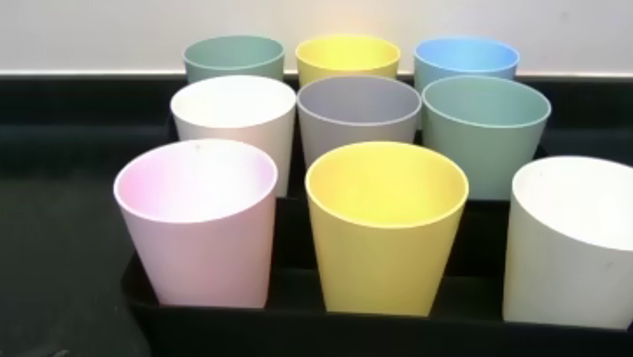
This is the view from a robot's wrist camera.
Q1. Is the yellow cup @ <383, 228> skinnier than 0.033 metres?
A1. no

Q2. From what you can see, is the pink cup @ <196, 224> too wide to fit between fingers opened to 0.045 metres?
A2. yes

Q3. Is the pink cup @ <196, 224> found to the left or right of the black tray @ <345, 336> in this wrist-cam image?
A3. left

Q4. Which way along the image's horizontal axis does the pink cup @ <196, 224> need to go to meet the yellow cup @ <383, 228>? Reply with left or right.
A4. right

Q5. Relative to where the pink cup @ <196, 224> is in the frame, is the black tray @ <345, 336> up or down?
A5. down

